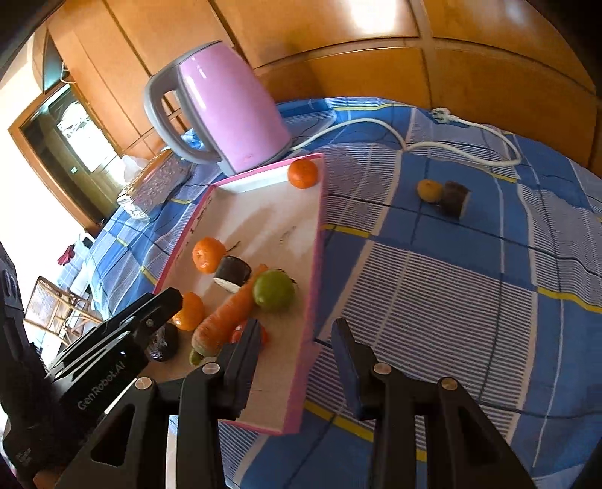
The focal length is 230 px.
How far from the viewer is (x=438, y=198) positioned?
0.193 metres

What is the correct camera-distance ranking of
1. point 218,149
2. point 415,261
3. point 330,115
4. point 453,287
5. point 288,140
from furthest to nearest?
1. point 330,115
2. point 288,140
3. point 218,149
4. point 415,261
5. point 453,287

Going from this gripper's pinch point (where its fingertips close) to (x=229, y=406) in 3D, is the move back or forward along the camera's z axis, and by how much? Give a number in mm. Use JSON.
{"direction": "back", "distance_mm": 67}

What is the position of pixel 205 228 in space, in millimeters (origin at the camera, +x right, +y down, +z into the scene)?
(-126, -48, 306)

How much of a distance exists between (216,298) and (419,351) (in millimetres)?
193

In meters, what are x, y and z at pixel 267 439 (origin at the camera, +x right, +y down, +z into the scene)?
(-0.021, 0.130, 0.134)

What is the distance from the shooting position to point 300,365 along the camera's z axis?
0.137 metres

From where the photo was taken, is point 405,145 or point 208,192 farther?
point 208,192

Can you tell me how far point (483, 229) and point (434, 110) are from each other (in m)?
0.276

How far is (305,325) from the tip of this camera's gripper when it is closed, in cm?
1.9

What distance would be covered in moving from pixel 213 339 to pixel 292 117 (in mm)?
473

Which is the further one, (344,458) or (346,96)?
(346,96)

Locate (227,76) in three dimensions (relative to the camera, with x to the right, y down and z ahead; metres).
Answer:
(-0.099, -0.269, 0.242)

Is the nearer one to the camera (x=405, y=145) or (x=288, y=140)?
(x=405, y=145)

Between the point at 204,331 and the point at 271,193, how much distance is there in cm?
20.4

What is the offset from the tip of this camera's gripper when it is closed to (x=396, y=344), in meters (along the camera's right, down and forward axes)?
(0.071, 0.022, 0.018)

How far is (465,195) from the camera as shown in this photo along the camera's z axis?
0.166m

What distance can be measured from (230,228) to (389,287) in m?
0.208

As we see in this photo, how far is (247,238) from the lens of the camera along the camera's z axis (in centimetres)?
26.6

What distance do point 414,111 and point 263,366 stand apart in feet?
1.402

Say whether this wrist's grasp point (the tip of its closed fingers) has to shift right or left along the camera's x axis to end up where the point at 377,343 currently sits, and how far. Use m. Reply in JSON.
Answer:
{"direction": "right", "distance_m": 0.058}

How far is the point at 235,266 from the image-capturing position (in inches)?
8.01

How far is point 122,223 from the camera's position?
22.49 inches

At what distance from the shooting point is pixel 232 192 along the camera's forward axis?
33.9 cm

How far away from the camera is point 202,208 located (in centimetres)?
31.7

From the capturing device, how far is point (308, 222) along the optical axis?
244mm

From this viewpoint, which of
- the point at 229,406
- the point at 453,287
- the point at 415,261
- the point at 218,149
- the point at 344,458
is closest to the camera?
the point at 229,406
